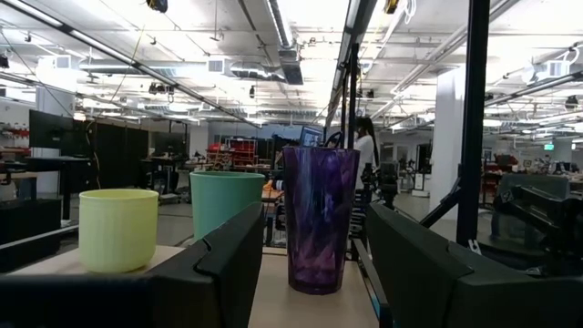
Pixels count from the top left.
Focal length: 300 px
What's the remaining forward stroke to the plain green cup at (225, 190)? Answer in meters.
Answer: 0.183
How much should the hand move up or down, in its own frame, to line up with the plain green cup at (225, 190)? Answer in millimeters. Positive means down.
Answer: 73
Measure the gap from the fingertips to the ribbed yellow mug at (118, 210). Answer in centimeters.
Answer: 30.4
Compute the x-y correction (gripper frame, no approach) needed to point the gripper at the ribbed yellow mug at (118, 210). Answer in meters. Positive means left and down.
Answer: (0.208, 0.105)
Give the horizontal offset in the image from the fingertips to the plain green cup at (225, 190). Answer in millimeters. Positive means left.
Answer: 82
